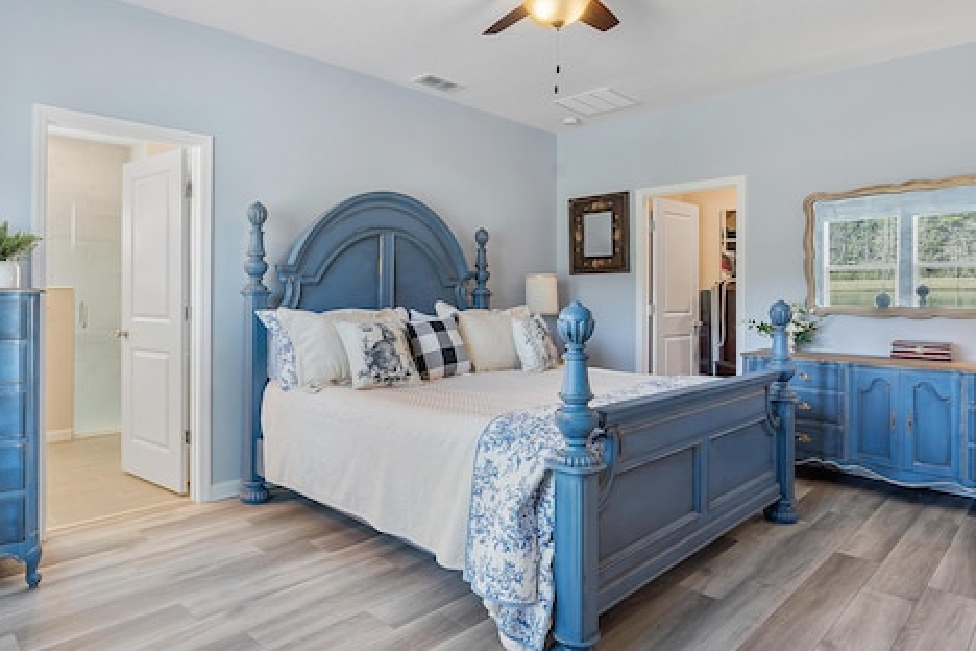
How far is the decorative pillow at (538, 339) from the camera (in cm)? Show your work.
Edge pixels: (525, 313), (541, 371)
True size ≈ 39.2 cm
Size in pixels = sqrt((541 - 525)^2 + (371 - 313)^2) = 60 px
Focal length ≈ 640 px
Depth = focal length * true size / size in pixels = 640 * 39.2 / 60 = 418.1 cm
